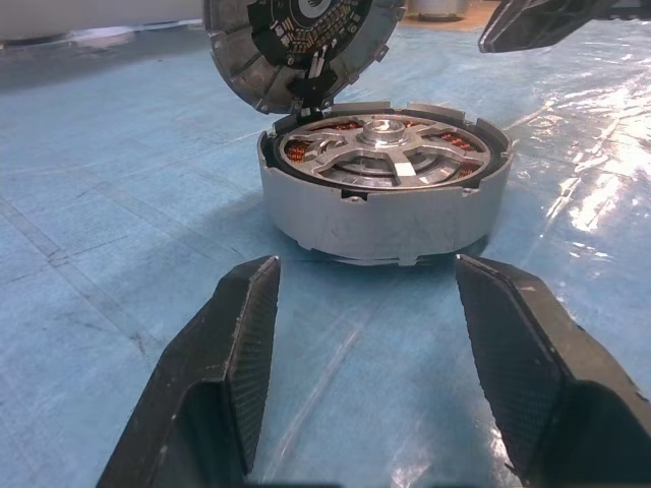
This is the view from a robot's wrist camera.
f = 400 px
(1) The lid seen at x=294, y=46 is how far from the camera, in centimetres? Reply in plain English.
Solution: From where the picture was taken, the lid seen at x=294, y=46 is about 15.4 cm away.
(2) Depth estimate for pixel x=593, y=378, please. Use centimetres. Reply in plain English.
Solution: The range from the camera to pixel x=593, y=378 is 6.1 cm.
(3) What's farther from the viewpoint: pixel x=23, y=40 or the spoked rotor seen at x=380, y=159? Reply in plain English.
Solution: Of pixel x=23, y=40 and the spoked rotor seen at x=380, y=159, the camera is farther from pixel x=23, y=40.
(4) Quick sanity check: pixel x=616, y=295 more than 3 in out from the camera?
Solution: Yep.
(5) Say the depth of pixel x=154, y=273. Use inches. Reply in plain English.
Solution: The camera sees pixel x=154, y=273 at a depth of 5.7 in.
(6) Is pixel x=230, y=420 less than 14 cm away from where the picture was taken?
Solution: Yep.
